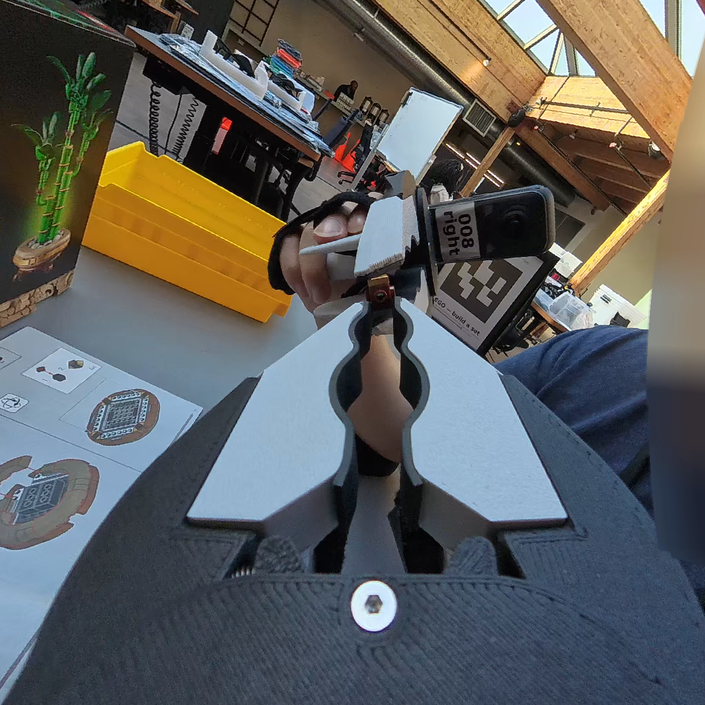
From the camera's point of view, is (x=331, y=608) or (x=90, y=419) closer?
(x=331, y=608)

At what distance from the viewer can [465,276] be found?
0.936 m

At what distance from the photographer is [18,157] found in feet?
0.974

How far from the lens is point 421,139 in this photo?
2939mm

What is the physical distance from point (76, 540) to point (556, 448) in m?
0.330

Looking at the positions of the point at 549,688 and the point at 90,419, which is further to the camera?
the point at 90,419

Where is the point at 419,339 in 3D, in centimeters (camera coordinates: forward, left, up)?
(10.7, -2.0, 0.4)

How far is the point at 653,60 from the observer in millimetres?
3807

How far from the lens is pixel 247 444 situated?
0.081 meters

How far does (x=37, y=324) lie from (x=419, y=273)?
1.283 ft

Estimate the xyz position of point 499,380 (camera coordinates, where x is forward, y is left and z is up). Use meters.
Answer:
(0.091, -0.036, -0.006)

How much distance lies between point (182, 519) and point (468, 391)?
0.204ft

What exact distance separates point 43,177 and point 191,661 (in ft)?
1.324

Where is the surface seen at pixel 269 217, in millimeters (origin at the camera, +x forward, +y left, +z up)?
(714, 146, 250)

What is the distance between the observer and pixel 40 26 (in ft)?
0.837

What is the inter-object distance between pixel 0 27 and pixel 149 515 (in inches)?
12.59

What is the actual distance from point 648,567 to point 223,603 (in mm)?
61

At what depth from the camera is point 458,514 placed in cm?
6.6

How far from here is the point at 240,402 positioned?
9.2 centimetres

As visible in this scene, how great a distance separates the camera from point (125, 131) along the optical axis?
3034 mm
